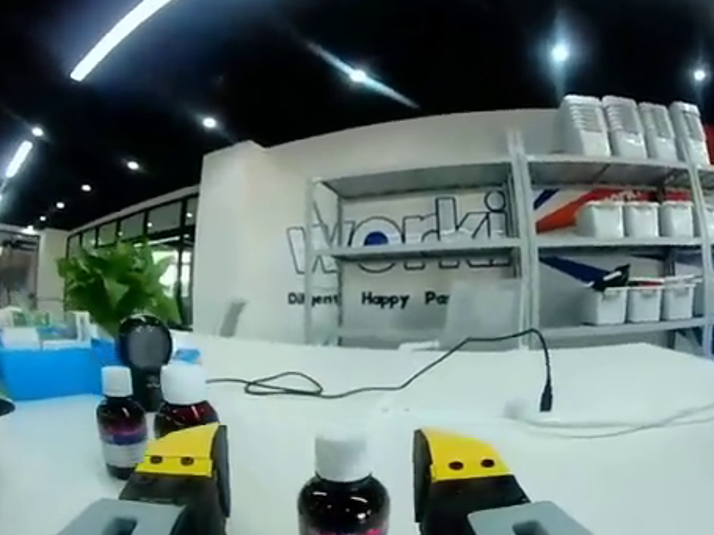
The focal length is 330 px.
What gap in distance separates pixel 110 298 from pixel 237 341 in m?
0.580

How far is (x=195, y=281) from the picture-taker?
10.621 ft

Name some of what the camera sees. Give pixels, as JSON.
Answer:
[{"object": "cable", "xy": [546, 397]}]

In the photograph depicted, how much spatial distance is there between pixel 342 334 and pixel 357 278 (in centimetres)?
51.0

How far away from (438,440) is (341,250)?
7.598ft

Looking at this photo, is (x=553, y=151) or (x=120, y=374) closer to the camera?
(x=120, y=374)

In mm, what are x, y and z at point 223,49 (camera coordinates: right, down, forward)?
(-1003, -1720, 2032)

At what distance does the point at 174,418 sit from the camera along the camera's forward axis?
17.2cm

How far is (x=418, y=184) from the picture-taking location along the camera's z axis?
8.343 feet

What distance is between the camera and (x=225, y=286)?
311.6cm

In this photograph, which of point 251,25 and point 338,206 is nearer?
point 251,25

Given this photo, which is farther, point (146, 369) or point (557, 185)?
point (557, 185)

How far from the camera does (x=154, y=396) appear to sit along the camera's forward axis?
0.374 meters

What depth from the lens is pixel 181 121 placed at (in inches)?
115.18

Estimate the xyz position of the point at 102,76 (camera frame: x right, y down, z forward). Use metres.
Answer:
(-2.204, -1.734, 1.920)

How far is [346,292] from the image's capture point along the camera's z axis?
2856mm

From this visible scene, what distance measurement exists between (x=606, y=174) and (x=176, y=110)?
3829 millimetres

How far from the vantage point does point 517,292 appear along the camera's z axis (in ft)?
5.241
